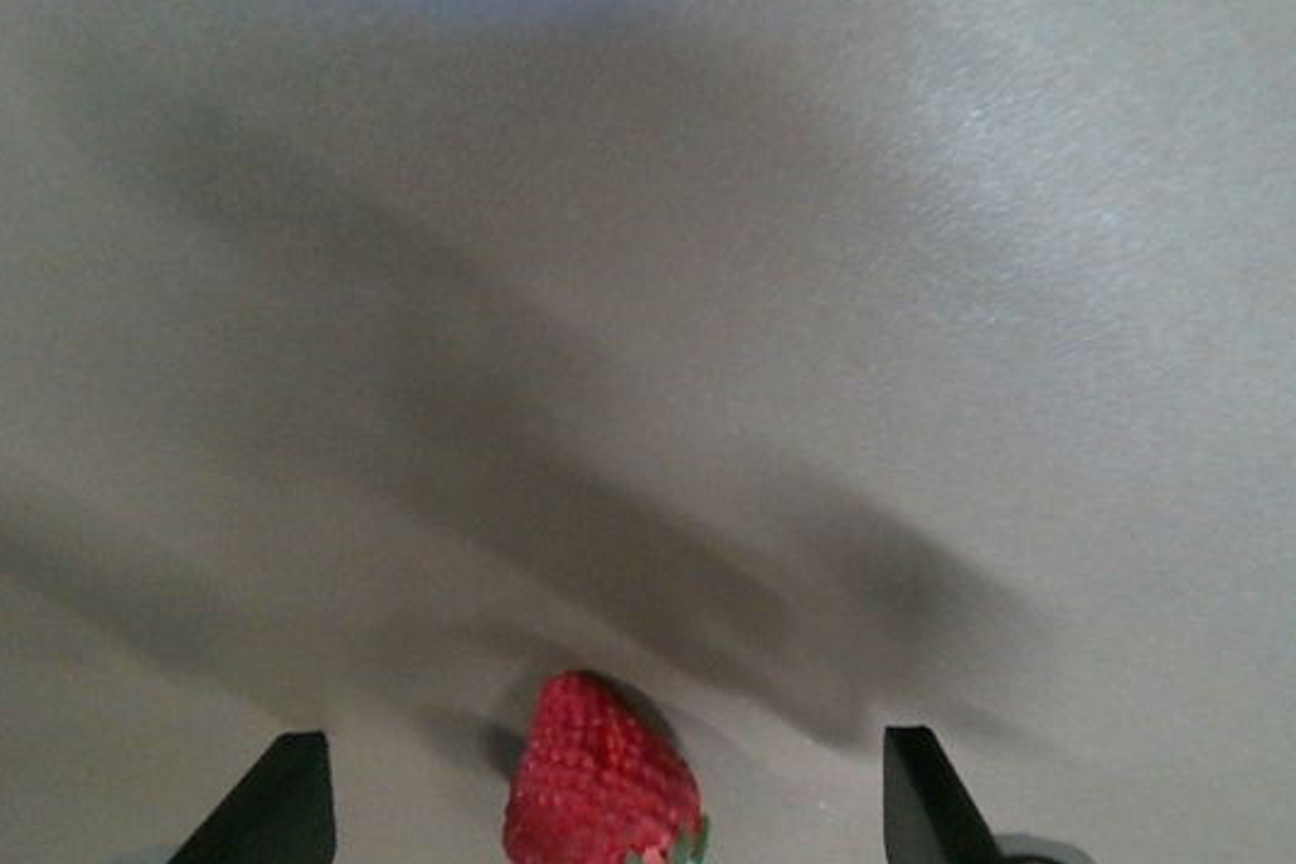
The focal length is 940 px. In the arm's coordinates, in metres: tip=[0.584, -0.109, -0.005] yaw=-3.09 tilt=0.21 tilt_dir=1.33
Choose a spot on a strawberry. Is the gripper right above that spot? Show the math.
Strawberry: pixel (603, 821)
Going straight down, the gripper lands at: (609, 743)
Error right in the picture ≈ 0.002 m
Error up in the picture ≈ 0.004 m
Picture right, in the arm's axes = (cos(yaw), sin(yaw)) = (cos(-3.09), sin(-3.09)) = (-0.999, -0.052)
Picture up, in the arm's axes = (-sin(yaw), cos(yaw)) = (0.052, -0.999)
Move = error right × picture right + error up × picture up = 0.002 × (-0.999, -0.052) + 0.004 × (0.052, -0.999) = (-0.002, -0.004) m
Target = tip + move = (0.584, -0.109) + (-0.002, -0.004) = (0.582, -0.113) m
Distance to move = √((-0.002)² + (-0.004)²) = 0.004 m
Lined up (within 0.02 m)? 0.004 < 0.02, so yes
